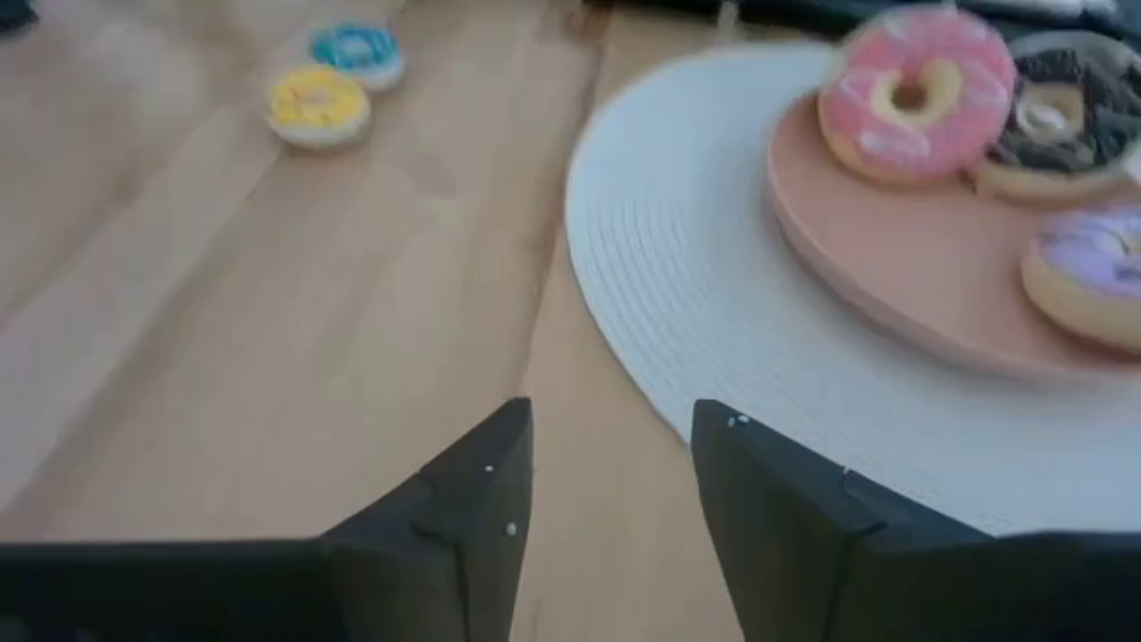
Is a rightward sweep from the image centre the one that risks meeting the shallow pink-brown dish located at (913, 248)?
yes
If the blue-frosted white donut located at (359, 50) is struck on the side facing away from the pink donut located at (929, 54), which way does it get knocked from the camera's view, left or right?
right
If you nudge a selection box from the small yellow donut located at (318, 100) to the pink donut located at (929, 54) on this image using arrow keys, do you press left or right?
right
